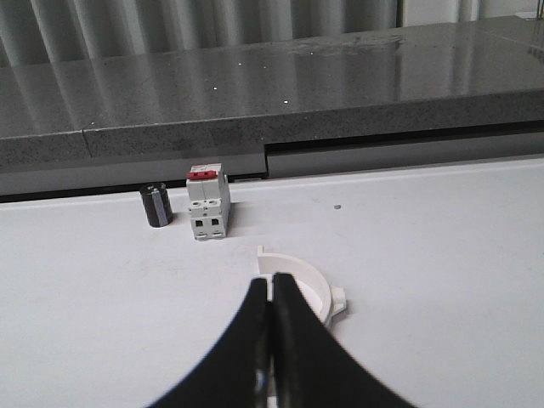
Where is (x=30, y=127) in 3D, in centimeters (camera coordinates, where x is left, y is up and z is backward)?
(32.3, 8.9, -57.1)

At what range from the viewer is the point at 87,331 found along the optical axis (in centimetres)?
36.3

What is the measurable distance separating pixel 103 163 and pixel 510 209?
505mm

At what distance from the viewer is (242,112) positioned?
54.2cm

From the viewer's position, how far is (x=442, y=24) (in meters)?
1.00

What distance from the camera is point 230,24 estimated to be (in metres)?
1.05

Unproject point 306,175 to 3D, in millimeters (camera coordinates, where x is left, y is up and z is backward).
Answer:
(-52, 26, -582)

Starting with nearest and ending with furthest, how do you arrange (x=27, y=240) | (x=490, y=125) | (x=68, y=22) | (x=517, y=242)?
(x=517, y=242)
(x=27, y=240)
(x=490, y=125)
(x=68, y=22)

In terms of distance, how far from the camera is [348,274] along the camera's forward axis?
391 millimetres

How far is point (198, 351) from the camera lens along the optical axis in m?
0.33

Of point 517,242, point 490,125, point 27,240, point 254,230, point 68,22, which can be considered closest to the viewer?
point 517,242

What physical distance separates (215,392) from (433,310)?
31.7 cm

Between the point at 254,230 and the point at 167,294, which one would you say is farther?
the point at 254,230

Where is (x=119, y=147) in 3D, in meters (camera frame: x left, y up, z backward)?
(0.195, 0.061, -0.547)

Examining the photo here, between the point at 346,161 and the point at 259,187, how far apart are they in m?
0.12

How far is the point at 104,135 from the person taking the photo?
1.770ft

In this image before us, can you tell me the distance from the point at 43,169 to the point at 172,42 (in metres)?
0.64

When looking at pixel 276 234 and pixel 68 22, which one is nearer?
pixel 276 234

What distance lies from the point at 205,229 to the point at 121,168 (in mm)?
193

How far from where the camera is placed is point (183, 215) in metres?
0.52

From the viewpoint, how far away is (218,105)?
1.906 feet

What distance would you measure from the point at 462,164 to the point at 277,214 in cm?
26.4
